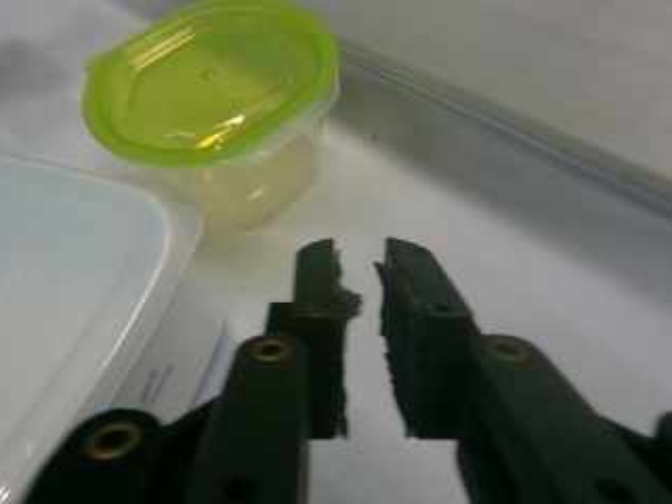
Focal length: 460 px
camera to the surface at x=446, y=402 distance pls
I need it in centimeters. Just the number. 7.8
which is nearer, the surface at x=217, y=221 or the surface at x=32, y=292 surface at x=32, y=292
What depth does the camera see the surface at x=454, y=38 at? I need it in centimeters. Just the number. 24.7
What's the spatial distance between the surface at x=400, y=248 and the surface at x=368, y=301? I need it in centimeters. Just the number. 8.5
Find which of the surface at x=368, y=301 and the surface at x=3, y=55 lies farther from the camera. surface at x=3, y=55
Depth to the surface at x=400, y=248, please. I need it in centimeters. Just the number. 10.5
